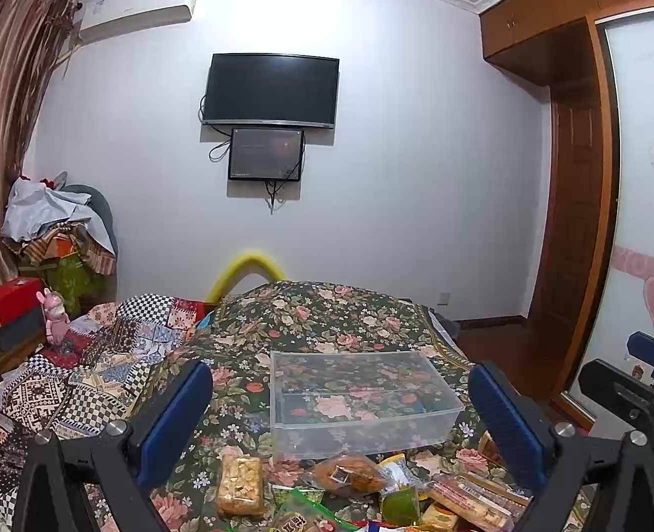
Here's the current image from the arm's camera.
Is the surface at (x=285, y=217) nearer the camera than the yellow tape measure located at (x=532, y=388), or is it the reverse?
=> no yellow tape measure in view
Can the camera see the floral bedspread right now?
=> yep
Give me the direct distance from the surface at (x=538, y=117) to the surface at (x=407, y=127). No need to be exact.
=> 1.3 metres
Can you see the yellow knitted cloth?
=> nope
Which is nearer to the camera, would you say: the surface at (x=441, y=231) or the surface at (x=362, y=101)?
=> the surface at (x=362, y=101)
